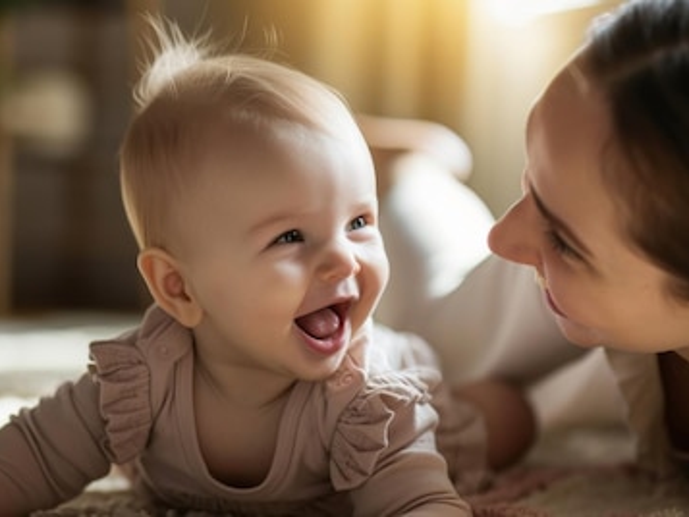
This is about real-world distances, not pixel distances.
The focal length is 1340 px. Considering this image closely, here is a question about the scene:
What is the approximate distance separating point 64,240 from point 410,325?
8.17ft

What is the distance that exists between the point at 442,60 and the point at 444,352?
1.31 m

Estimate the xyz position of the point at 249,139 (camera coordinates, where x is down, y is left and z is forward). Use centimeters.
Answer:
(-8, 6, 91)

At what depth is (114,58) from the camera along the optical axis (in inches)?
147

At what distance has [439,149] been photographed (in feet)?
5.76

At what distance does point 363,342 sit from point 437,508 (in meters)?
0.15

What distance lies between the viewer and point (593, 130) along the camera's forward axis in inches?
34.2

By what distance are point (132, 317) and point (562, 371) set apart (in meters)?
1.90

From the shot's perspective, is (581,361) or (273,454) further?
(581,361)

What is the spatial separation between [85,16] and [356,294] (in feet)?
9.30

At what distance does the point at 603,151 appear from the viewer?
862 millimetres

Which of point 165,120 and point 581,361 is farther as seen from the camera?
point 581,361

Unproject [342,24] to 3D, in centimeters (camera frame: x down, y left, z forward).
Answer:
(-49, 0, 282)

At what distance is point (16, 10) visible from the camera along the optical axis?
325 cm

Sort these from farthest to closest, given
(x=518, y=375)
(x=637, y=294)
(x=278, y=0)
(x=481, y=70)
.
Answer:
(x=278, y=0), (x=481, y=70), (x=518, y=375), (x=637, y=294)

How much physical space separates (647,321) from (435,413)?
7.3 inches

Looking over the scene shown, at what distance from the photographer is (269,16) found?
3.09 meters

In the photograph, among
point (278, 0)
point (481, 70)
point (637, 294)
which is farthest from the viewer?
point (278, 0)

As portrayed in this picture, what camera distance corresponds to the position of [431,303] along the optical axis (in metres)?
1.48

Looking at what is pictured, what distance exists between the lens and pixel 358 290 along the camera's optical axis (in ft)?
3.11

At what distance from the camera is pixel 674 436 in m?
1.17

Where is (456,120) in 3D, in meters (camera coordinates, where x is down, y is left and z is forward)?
(-0.27, -0.22, 2.62)

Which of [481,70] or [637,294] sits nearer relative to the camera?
[637,294]
